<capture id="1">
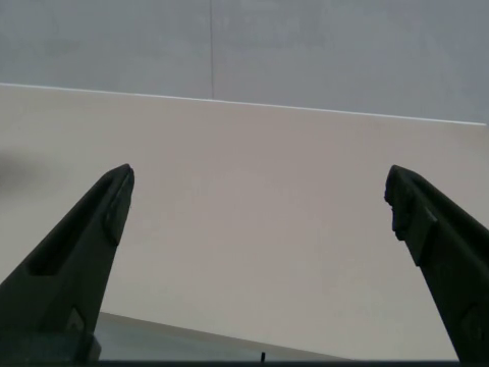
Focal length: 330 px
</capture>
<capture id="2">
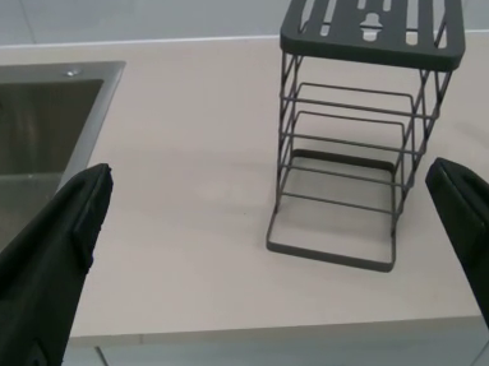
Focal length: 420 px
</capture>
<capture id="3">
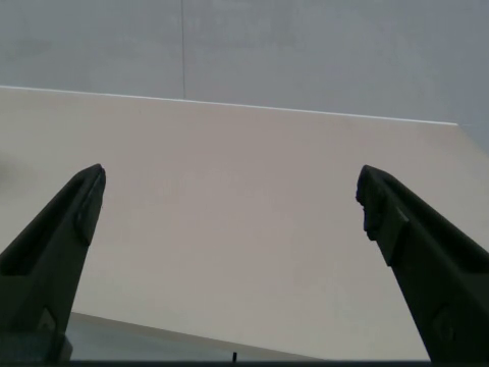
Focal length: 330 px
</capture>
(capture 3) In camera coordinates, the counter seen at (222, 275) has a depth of 37 centimeters.
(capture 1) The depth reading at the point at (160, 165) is 51 centimeters.
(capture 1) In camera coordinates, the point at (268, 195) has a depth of 47 centimeters.
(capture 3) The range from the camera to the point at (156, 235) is 40 centimeters.
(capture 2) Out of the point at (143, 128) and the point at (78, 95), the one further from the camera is the point at (78, 95).
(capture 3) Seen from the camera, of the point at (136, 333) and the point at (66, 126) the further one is the point at (66, 126).
